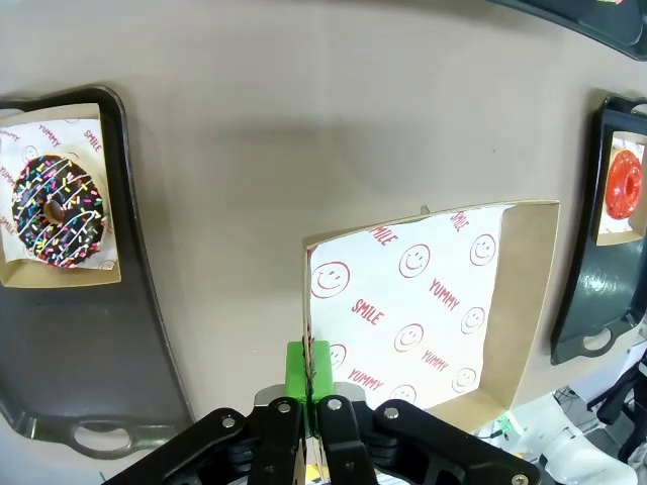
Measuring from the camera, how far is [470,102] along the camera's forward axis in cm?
31.4

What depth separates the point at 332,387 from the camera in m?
0.118

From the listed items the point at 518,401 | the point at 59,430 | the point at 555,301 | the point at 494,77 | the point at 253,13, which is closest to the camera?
the point at 253,13

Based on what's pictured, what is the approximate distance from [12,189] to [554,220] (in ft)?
1.305

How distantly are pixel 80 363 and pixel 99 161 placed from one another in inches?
9.06

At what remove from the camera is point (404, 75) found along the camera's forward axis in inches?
11.57

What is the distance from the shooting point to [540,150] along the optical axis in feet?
1.147

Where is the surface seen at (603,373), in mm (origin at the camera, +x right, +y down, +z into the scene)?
(1555, 671, 1480)

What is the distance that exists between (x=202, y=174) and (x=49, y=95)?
152 millimetres

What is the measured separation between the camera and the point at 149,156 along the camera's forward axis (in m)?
0.277

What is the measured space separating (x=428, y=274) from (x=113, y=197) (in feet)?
0.798

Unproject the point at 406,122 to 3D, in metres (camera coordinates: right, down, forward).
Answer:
(0.081, -0.115, 0.311)

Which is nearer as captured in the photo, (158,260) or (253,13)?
(253,13)

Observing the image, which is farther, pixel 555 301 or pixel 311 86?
pixel 555 301

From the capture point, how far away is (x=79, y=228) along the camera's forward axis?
0.239 meters

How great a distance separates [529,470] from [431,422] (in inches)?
1.22

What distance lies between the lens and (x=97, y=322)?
0.316 meters

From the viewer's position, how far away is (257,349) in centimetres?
36.7

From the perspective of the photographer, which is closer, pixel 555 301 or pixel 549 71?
pixel 549 71

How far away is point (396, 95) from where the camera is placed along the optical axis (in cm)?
29.9

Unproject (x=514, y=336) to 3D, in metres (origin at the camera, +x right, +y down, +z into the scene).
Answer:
(0.118, 0.052, 0.194)

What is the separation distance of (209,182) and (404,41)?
0.691ft

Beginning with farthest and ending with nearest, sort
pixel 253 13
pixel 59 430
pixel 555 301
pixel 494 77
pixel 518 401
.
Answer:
1. pixel 518 401
2. pixel 555 301
3. pixel 59 430
4. pixel 494 77
5. pixel 253 13
